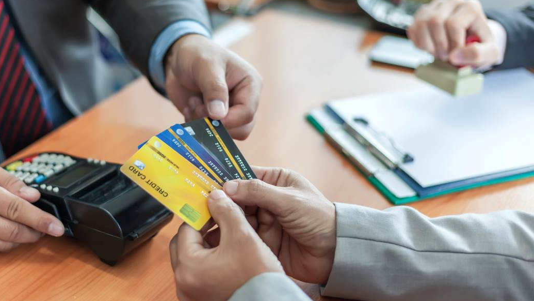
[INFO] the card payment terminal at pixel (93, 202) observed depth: 79.6 cm
